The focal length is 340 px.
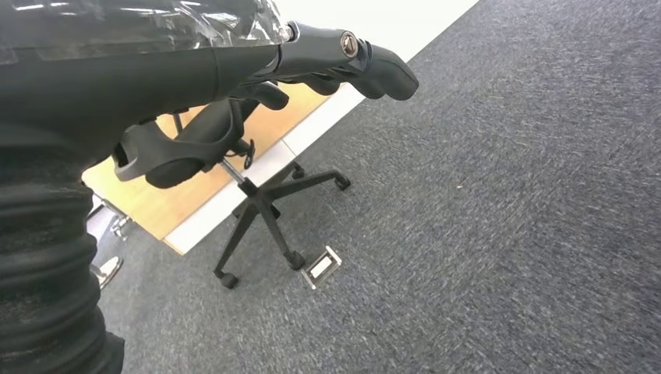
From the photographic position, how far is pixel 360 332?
0.502 meters

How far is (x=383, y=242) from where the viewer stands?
1.935ft

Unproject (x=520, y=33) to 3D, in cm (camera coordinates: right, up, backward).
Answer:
(44.9, 36.8, -79.2)

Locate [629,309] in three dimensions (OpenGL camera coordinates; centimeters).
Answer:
(32.4, -13.1, -36.2)

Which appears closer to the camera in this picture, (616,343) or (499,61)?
(616,343)

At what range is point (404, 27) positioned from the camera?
1009mm

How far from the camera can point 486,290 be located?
0.449 meters

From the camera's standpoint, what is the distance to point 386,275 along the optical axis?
0.543 meters

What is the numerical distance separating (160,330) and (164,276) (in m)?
0.191

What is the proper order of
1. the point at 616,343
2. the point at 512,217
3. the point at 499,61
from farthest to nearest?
the point at 499,61 → the point at 512,217 → the point at 616,343

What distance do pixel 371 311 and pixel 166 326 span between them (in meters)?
0.531

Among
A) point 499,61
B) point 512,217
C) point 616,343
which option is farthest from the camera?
point 499,61

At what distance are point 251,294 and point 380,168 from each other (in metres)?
0.374

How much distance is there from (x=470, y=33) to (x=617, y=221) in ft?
2.177

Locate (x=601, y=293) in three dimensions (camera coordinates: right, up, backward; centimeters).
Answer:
(31.1, -12.0, -38.4)

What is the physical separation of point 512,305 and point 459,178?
24.2 centimetres

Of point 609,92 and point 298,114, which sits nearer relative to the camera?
point 609,92

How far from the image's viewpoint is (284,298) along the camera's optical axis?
0.629 m

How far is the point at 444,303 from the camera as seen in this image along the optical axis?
46.6 centimetres

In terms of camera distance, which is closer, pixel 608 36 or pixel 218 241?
pixel 608 36

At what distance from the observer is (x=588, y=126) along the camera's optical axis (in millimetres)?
534

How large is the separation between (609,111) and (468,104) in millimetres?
247

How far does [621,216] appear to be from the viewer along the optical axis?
1.393 ft
